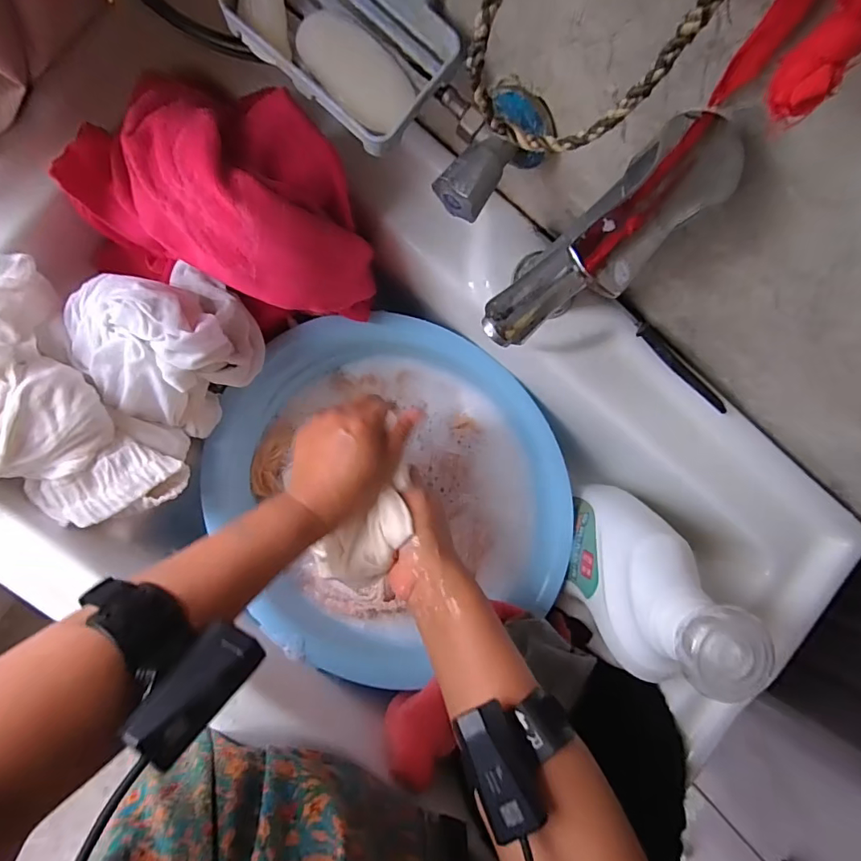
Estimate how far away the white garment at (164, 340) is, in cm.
40.2
